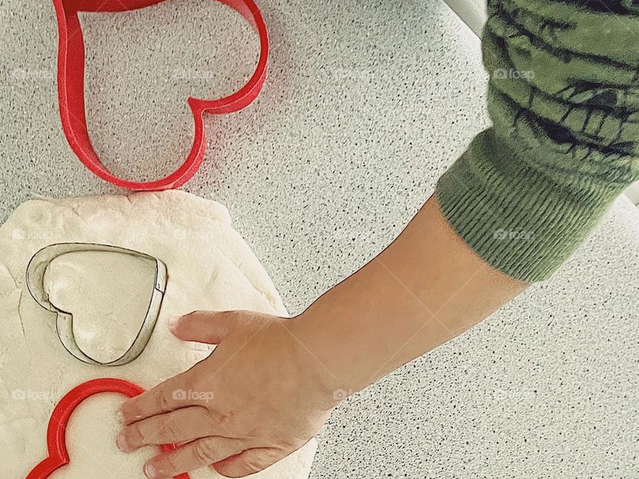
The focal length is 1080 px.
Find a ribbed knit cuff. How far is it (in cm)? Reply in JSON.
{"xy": [518, 209], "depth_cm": 41.9}
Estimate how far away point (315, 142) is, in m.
0.636
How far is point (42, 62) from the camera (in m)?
0.635
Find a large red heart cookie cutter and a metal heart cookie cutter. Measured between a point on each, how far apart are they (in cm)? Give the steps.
Large red heart cookie cutter: at (131, 1), depth: about 63.2 cm
Metal heart cookie cutter: at (67, 317), depth: about 58.6 cm
Gap across the image: about 18.2 cm
Depth gap = 63.2 - 58.6 = 4.6 cm
Distance = sqrt(gap across the image^2 + depth gap^2) = sqrt(18.2^2 + 4.6^2) = 18.8 cm
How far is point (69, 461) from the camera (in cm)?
57.8
